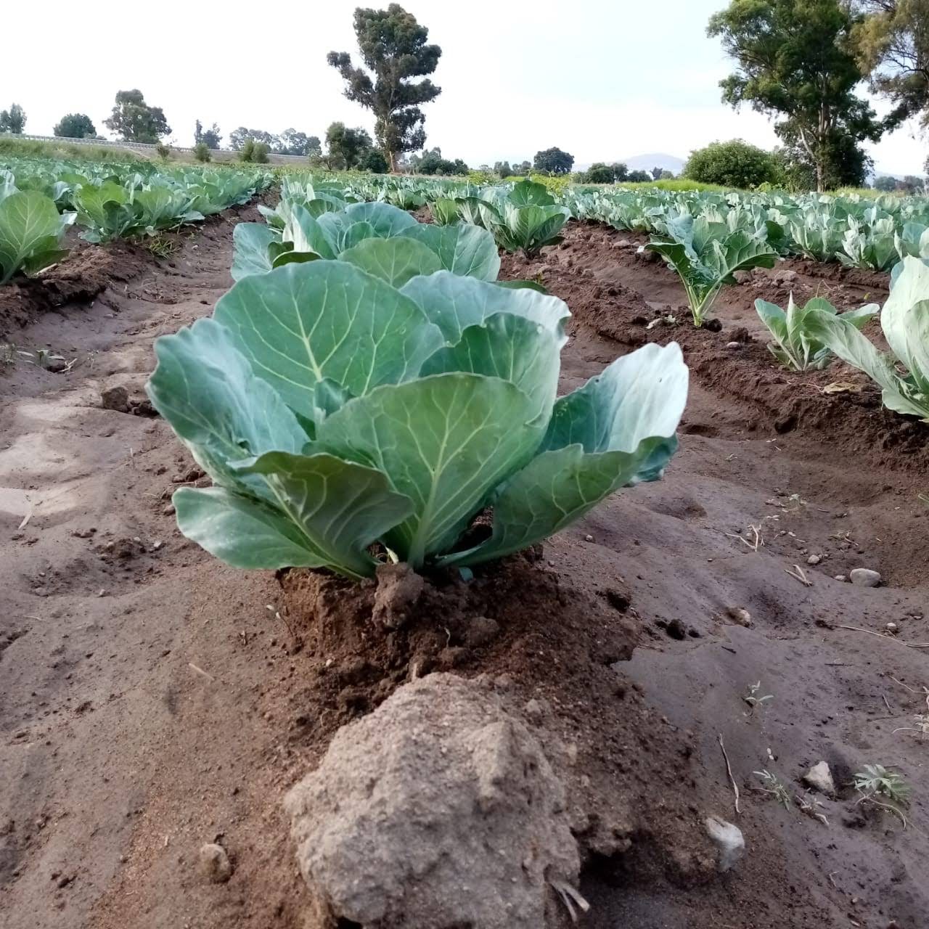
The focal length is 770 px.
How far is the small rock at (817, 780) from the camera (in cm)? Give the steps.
Endpoints: (822, 760), (822, 793)
Real size ≈ 5.8 cm
Size in the image = 793 - 760 = 33 px
Depth = focal length · real size / size in the image = 770 · 5.8 / 33 = 135.3 cm
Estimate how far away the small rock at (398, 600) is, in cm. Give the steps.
Endpoints: (397, 563), (397, 629)
Real size ≈ 10.3 cm
Size in the image = 629 - 563 = 66 px
Depth = focal length · real size / size in the image = 770 · 10.3 / 66 = 120.2 cm
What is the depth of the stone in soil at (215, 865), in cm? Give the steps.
Endpoints: (215, 842), (215, 883)
Real size ≈ 5.4 cm
Size in the image = 883 - 842 = 41 px
Depth = focal length · real size / size in the image = 770 · 5.4 / 41 = 101.4 cm
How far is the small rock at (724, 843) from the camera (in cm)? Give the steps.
Endpoints: (708, 816), (728, 870)
Real size ≈ 8.1 cm
Size in the image = √((728 - 708)² + (870 - 816)²) = 58 px
Depth = focal length · real size / size in the image = 770 · 8.1 / 58 = 107.5 cm
